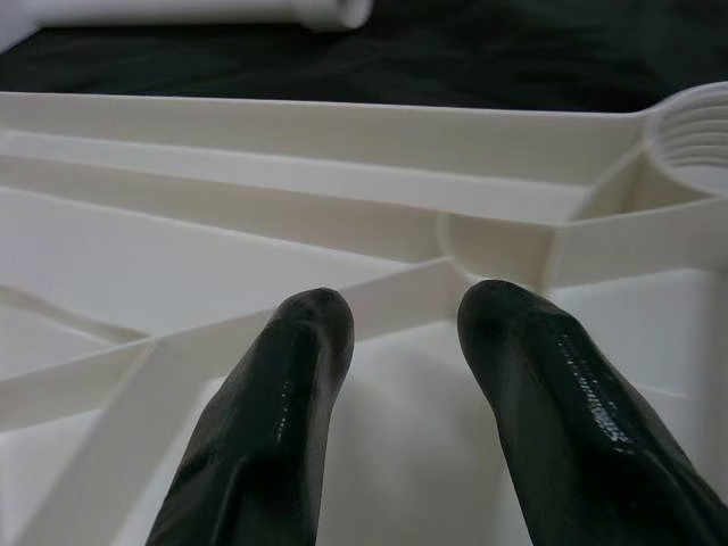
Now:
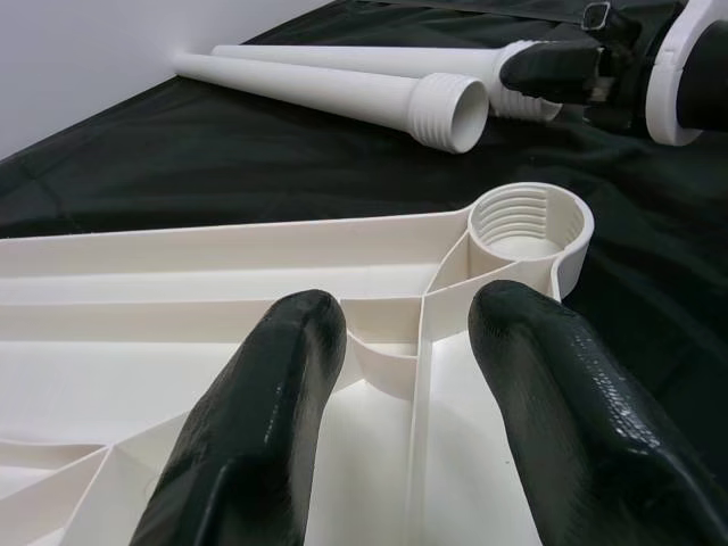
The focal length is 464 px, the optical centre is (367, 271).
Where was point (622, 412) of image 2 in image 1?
on the gripper
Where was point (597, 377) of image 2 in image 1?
on the gripper
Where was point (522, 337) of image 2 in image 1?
on the gripper
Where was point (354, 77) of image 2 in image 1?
out of view
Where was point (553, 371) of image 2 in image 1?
on the gripper
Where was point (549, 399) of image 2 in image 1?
on the gripper
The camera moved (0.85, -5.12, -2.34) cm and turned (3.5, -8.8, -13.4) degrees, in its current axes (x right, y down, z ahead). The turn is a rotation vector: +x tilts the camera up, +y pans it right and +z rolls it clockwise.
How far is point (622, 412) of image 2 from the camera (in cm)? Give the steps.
Match in image 1: it moves with the camera, so can't triangulate
Depth ≈ 5.7 cm
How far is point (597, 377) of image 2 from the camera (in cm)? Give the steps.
Match in image 1: it moves with the camera, so can't triangulate
Depth ≈ 6.1 cm
